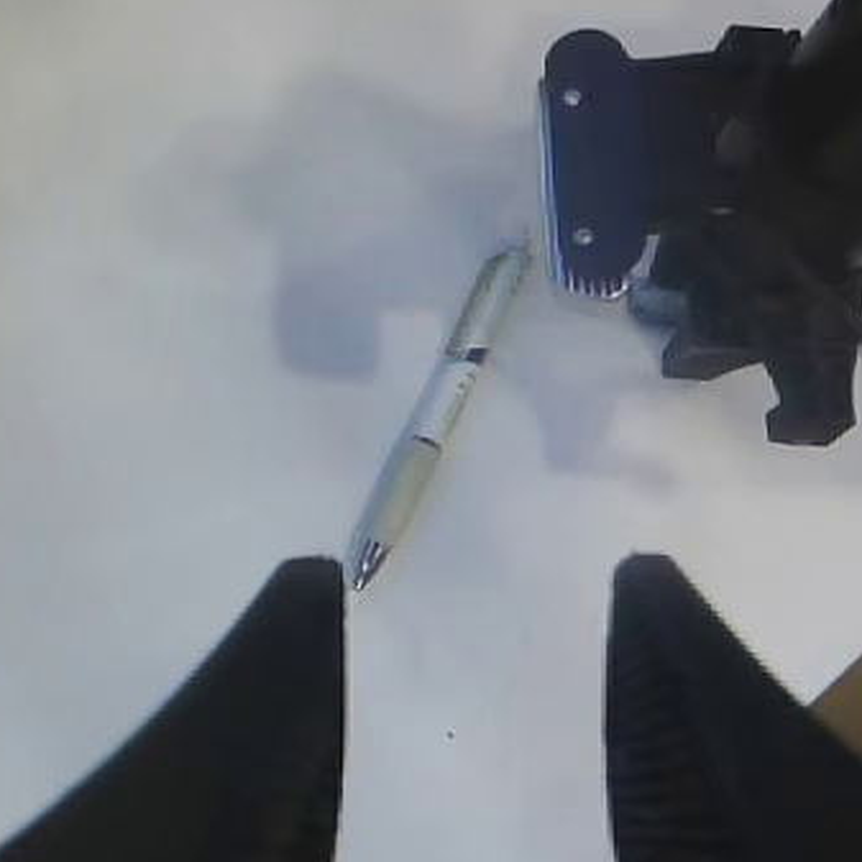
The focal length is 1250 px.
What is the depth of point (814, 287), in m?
0.36
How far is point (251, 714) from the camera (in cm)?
8.8
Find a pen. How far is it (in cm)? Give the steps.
Location: (418, 454)
Opposite edges: (353, 585), (518, 250)
Apparent size = √((518 - 353)² + (585 - 250)²) = 373 px
Actual size ≈ 13.5 cm
Distance from the camera = focal length × actual size / apparent size = 1250 × 13.5 / 373 = 45.2 cm
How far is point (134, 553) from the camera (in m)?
0.40
